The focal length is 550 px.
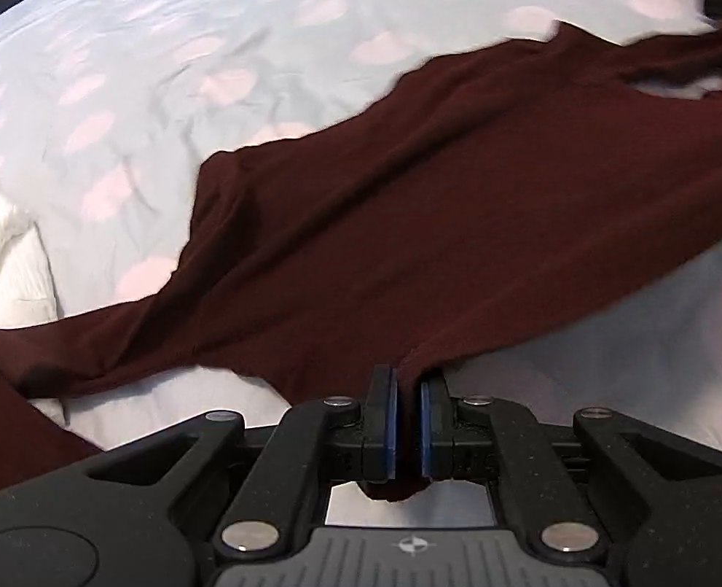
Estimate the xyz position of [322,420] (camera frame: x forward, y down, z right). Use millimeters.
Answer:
(101, 24, -7)

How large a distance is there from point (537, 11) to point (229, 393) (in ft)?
1.80

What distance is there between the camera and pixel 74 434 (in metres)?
0.31

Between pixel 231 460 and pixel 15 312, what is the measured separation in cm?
38.3

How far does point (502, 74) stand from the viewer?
44.4 centimetres

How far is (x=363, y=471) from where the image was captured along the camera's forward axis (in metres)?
0.10

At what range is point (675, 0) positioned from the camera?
21.51 inches

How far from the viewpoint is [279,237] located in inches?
15.14

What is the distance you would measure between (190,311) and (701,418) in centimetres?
33.7

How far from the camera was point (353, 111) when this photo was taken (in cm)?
50.4

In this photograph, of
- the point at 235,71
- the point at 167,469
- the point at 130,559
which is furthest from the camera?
the point at 235,71

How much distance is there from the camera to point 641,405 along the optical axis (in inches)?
11.26

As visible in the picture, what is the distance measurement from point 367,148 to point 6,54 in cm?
99.7

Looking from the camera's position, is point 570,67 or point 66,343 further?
point 570,67

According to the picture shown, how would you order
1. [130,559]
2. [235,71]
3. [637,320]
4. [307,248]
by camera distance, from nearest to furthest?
[130,559], [637,320], [307,248], [235,71]

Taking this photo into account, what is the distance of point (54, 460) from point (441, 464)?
0.29 meters

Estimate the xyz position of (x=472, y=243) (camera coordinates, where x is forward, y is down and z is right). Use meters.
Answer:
(0.355, -0.033, 0.074)

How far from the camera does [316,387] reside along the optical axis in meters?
0.33

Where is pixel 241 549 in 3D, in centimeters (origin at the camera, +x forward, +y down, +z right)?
(6.1, 3.2, -1.5)

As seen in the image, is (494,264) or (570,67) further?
(570,67)

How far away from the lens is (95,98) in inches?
25.51

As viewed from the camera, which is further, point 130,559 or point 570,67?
point 570,67

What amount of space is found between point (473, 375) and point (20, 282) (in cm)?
37.1
